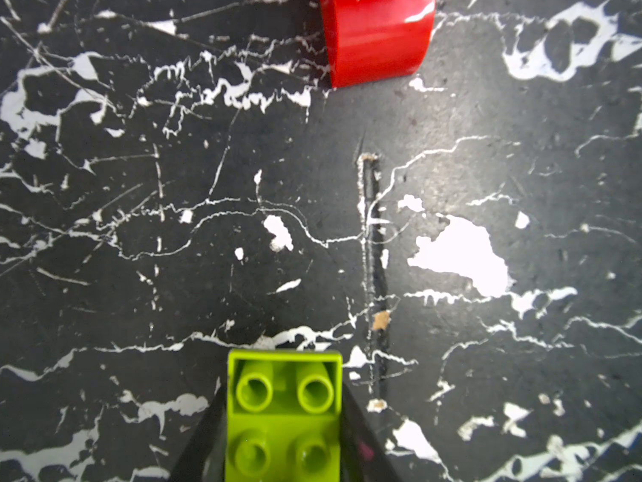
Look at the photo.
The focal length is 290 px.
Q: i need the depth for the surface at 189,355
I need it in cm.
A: 10.8
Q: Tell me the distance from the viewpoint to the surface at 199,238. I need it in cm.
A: 10.4
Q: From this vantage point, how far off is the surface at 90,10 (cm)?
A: 8.9
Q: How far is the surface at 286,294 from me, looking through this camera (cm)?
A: 11.1
